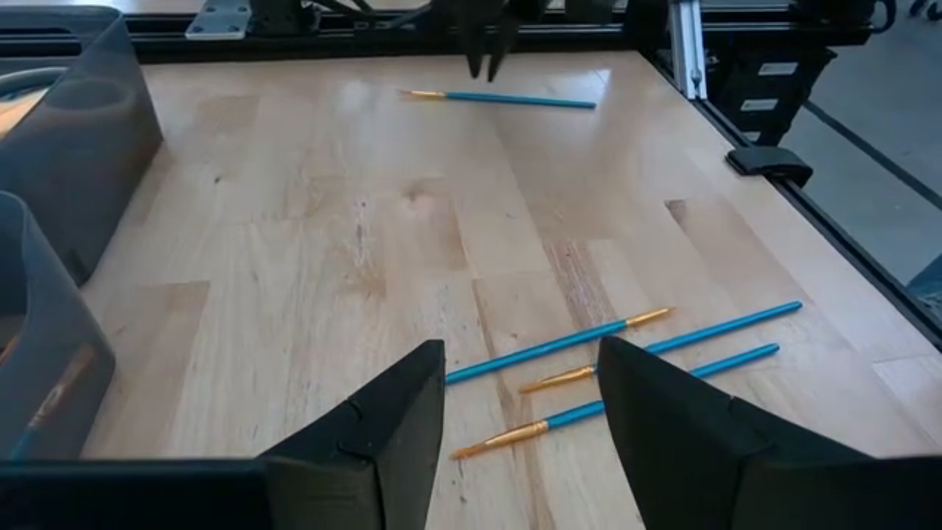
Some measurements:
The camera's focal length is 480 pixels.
### Along the approach direction, how far must the gripper still advance to reach the blue shaft at 590,410?
about 8.1 centimetres

### Is the gripper to the left of the blue shaft at 590,410 in the image? True or false?
true

